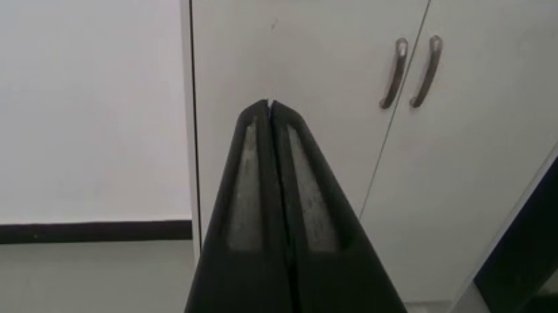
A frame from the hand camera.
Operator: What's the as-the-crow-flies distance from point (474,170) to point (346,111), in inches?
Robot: Around 9.5 in.
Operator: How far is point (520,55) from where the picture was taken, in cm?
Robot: Approximately 53.2 cm.
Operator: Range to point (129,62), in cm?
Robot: Depth: 75.5 cm.
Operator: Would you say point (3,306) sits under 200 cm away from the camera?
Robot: yes
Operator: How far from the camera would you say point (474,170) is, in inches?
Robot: The camera is 26.1 in from point (474,170).
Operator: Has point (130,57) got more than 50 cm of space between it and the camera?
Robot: yes
